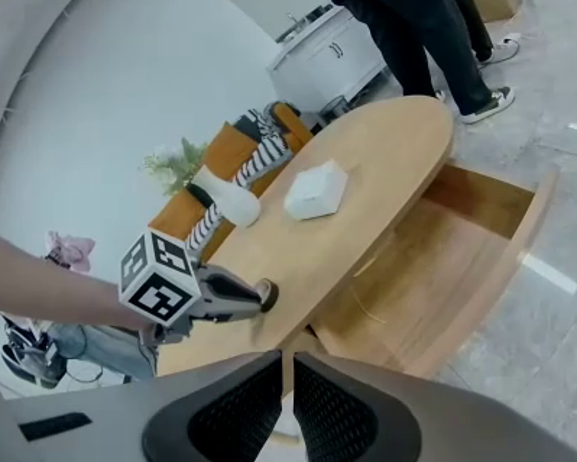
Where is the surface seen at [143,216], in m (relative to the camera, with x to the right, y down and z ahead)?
(-1.360, -0.151, 1.850)

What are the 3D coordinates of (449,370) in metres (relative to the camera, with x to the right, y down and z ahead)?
(0.399, 0.337, 0.407)

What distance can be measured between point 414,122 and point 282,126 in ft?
3.974

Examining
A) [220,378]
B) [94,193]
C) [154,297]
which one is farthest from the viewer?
[94,193]

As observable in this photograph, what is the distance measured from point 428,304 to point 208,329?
0.436 metres

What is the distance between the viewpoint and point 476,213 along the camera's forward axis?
11.20 inches

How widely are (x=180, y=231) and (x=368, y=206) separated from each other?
5.934ft

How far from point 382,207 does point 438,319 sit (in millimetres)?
175

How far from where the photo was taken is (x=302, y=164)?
2.002 feet

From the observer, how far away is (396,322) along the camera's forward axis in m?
0.289

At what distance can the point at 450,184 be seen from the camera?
322 mm

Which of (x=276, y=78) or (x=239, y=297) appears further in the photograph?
(x=276, y=78)

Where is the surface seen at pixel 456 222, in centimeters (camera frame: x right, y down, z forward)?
(27.0, -1.7, 30.3)

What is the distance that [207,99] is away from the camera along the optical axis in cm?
169.5

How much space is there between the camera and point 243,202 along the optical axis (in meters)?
0.590

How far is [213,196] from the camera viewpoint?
1.871 feet

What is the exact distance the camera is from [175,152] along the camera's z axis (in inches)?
19.26

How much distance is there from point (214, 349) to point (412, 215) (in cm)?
45.5

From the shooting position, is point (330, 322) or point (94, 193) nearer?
point (330, 322)

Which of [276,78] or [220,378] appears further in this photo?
[276,78]

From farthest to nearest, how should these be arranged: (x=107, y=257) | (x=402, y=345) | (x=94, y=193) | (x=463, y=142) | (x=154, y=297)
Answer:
(x=107, y=257), (x=94, y=193), (x=463, y=142), (x=402, y=345), (x=154, y=297)

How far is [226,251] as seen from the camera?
645 mm

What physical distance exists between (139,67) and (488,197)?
2.357 meters
